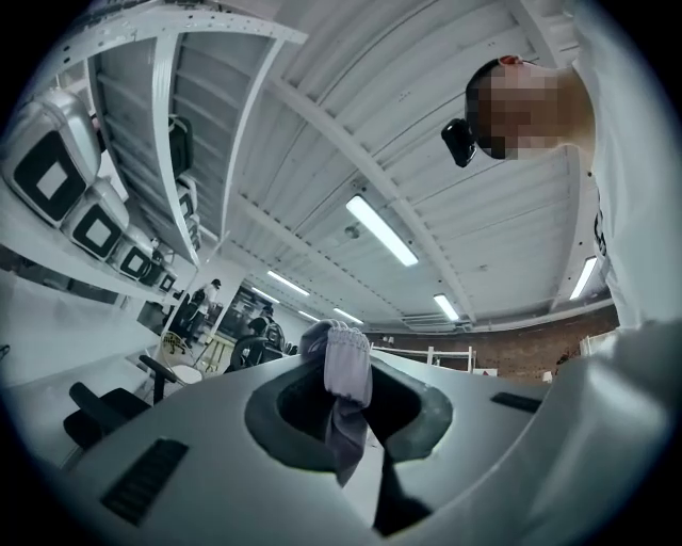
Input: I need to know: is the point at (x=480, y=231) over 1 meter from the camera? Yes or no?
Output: Yes
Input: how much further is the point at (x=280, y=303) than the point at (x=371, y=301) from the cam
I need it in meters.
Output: 1.02
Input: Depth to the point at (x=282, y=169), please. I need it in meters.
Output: 1.82
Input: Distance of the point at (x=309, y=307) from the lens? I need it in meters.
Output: 5.48
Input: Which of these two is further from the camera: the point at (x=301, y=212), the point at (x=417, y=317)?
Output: point at (x=417, y=317)
